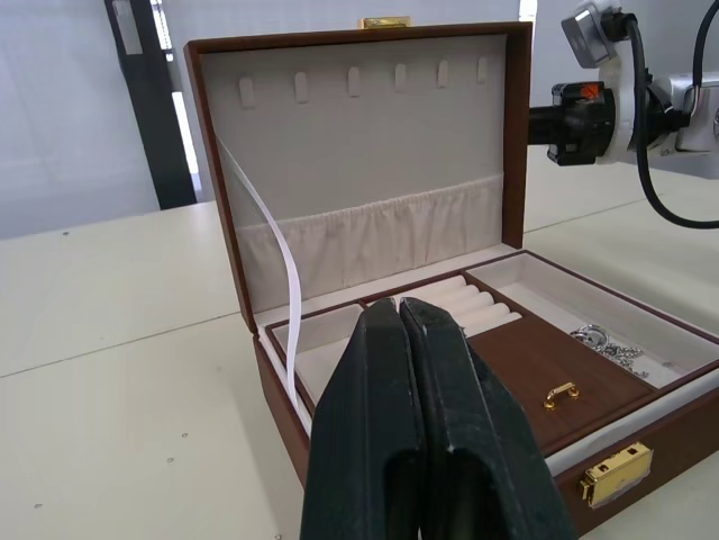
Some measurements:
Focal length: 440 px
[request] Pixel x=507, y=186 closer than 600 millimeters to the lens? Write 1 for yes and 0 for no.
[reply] 1
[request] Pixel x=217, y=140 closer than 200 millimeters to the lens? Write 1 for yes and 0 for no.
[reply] 0
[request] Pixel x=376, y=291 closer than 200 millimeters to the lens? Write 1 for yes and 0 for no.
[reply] 0
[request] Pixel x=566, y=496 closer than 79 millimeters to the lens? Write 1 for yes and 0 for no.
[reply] 0
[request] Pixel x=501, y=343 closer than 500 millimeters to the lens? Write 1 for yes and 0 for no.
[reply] 1
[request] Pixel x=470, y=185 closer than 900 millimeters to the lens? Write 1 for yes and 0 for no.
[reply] 1
